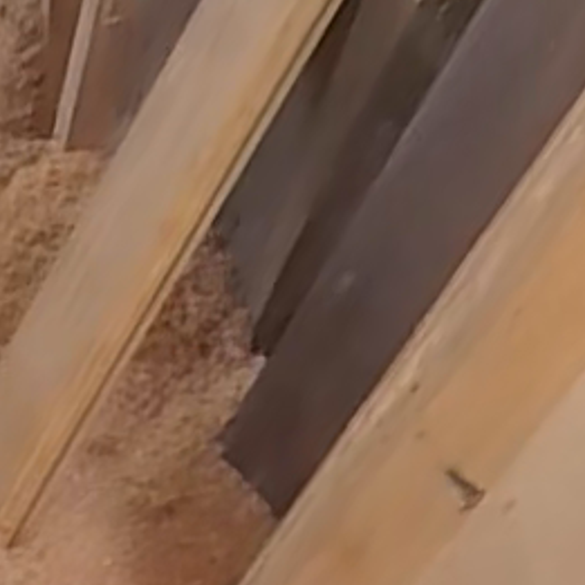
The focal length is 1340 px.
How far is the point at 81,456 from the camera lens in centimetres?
115.6

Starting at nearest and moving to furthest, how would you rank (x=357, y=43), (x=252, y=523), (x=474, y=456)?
(x=474, y=456) → (x=357, y=43) → (x=252, y=523)

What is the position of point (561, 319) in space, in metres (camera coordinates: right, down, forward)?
(0.163, 0.016, 0.805)

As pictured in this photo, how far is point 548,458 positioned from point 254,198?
1.283 feet

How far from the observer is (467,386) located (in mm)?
843

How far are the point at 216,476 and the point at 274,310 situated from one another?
148mm

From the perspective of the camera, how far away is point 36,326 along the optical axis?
1133 mm

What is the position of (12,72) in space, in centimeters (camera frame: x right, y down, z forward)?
(-28.4, -22.3, 138.3)

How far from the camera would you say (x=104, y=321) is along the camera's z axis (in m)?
1.042

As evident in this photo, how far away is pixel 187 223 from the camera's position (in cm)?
100.1

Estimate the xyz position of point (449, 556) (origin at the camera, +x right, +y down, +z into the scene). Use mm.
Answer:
(104, 175, 880)

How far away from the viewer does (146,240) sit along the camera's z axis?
1020mm

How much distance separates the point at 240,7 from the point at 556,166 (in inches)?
12.22

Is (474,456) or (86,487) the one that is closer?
(474,456)

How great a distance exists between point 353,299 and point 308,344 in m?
0.062

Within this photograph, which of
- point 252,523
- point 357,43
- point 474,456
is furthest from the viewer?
point 252,523

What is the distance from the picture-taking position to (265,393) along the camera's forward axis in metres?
1.092

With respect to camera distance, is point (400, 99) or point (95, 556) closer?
point (400, 99)

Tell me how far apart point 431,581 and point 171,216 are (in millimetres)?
331

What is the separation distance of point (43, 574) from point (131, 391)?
18.7cm

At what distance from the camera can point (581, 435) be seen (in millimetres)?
818

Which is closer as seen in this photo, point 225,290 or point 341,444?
point 341,444

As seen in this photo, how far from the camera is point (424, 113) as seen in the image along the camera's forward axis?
92.6cm
